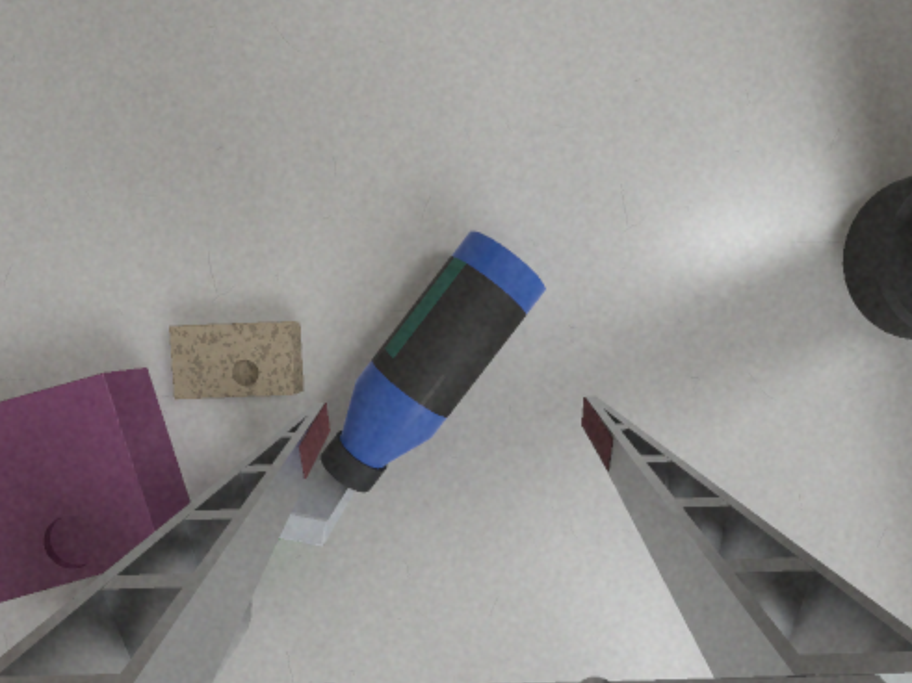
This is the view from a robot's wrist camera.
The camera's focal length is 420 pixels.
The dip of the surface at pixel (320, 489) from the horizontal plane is 90 degrees.
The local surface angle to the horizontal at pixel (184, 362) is 0 degrees.
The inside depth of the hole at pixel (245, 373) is 0.007 m.
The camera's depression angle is 88 degrees.
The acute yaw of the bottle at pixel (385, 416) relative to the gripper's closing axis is 51 degrees.
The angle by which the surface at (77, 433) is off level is 0 degrees.
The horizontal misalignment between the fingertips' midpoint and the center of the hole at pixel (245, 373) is 0.106 m.
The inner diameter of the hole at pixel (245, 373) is 0.014 m.
